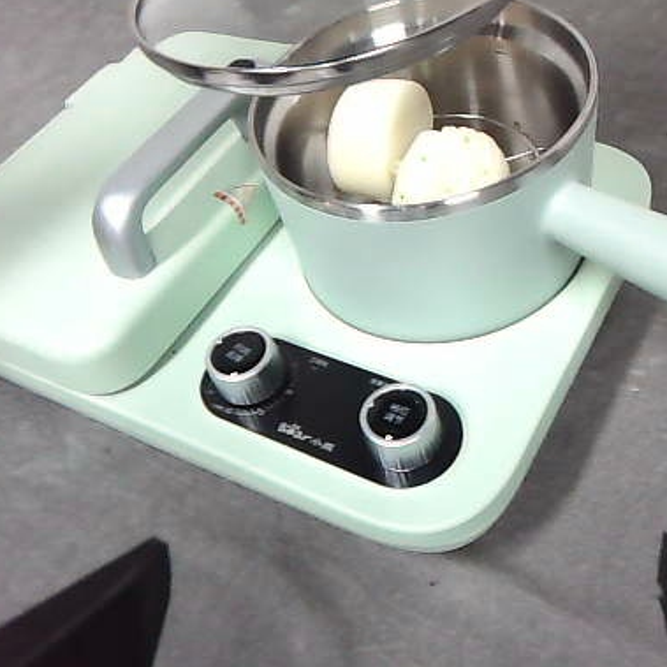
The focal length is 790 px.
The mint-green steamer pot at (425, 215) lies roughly 21.3 cm from the fingertips.
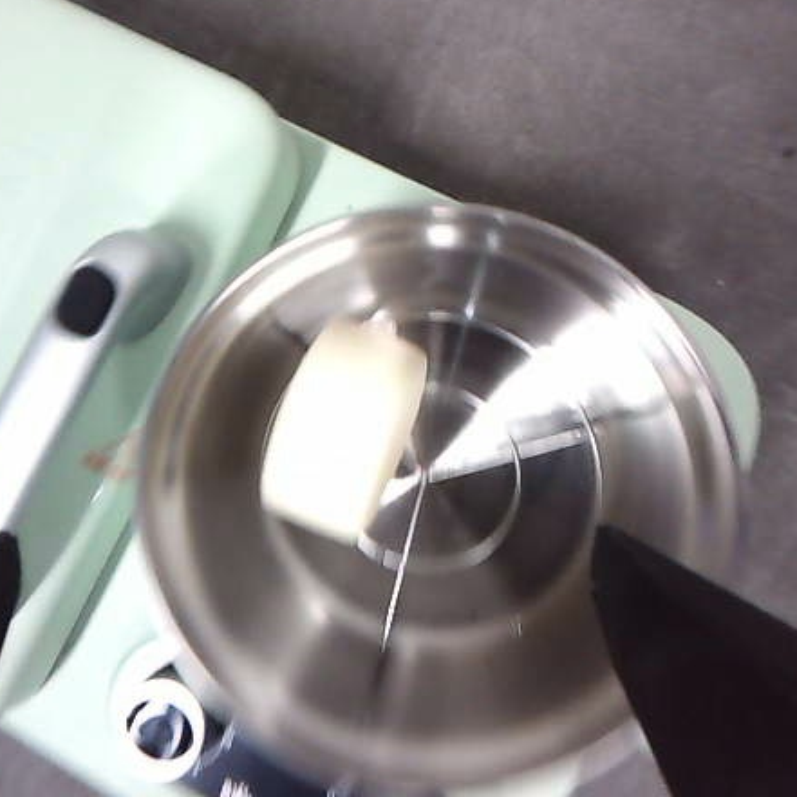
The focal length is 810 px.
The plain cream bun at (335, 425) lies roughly 9.7 cm from the fingertips.
